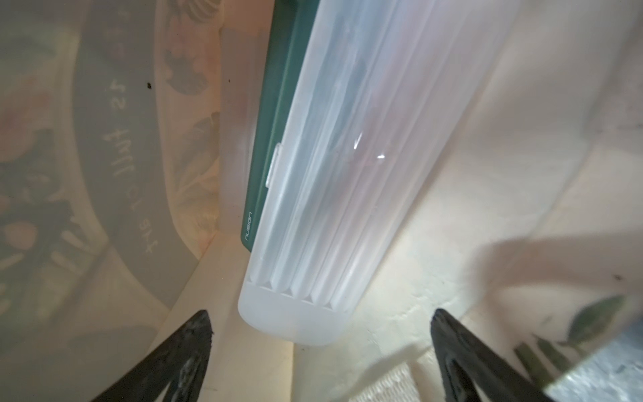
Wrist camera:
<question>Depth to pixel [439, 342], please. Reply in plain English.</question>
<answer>The range from the camera to pixel [439, 342] is 9.0 centimeters.</answer>
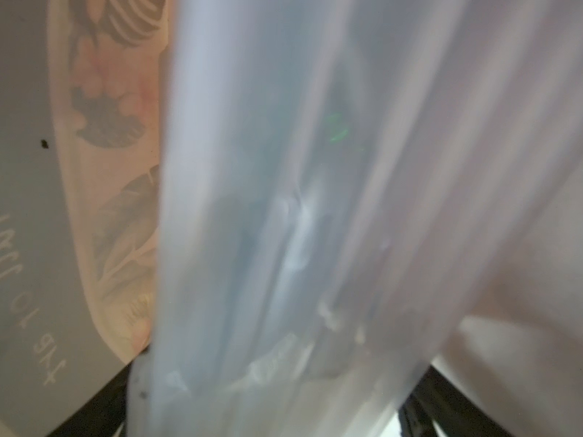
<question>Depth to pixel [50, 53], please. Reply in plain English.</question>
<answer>The range from the camera to pixel [50, 53] is 8.5 centimeters.</answer>
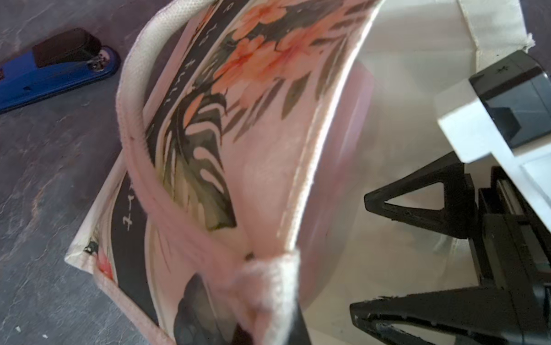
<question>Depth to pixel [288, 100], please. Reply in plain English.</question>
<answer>The range from the camera to pixel [288, 100] is 8.8 centimeters.</answer>
